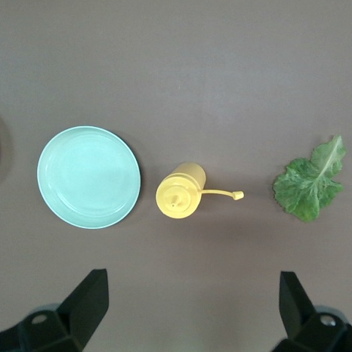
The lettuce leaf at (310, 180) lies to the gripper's right.
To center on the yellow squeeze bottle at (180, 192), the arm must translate left.
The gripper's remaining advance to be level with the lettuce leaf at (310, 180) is 38.8 centimetres.
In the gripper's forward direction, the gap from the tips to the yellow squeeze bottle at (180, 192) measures 23.9 centimetres.
